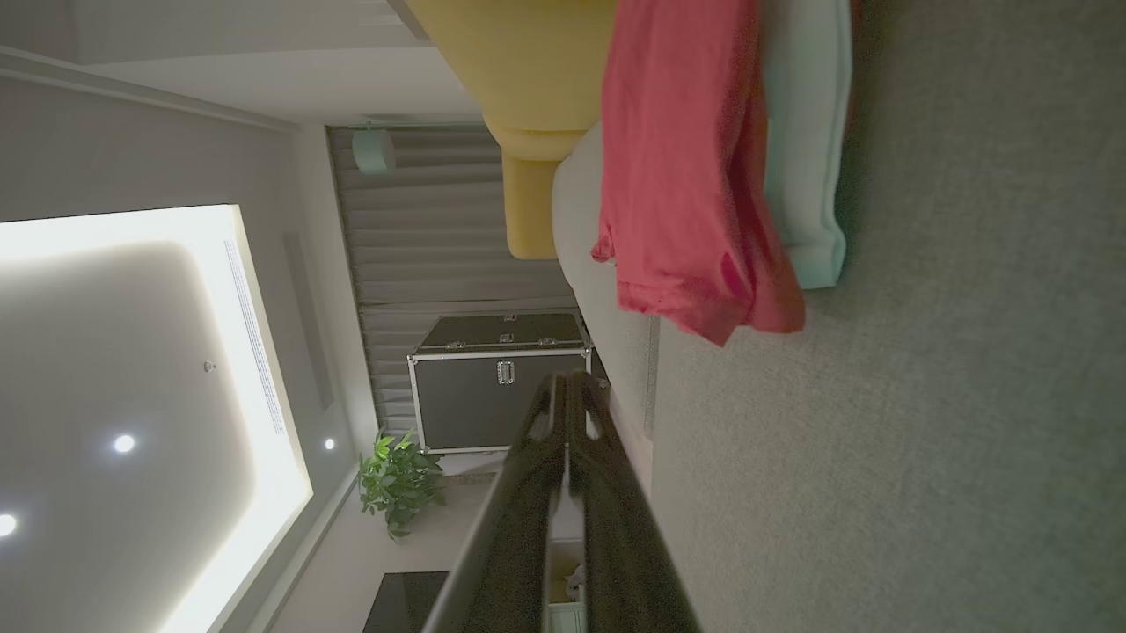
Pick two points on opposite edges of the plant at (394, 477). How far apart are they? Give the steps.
True size ~ 60.3 cm
Edges: (370, 456), (426, 507)
Size in pixels = sqrt((426 - 370)**2 + (507 - 456)**2) = 76 px
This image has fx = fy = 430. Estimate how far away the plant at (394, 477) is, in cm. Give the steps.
Depth = focal length * true size / size in pixels = 430 * 60.3 / 76 = 341.2 cm
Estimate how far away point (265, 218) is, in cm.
291.4
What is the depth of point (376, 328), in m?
3.850
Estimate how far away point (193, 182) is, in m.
2.295
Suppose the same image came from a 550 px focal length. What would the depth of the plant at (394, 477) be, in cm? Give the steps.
Depth = focal length * true size / size in pixels = 550 * 60.3 / 76 = 436.4 cm
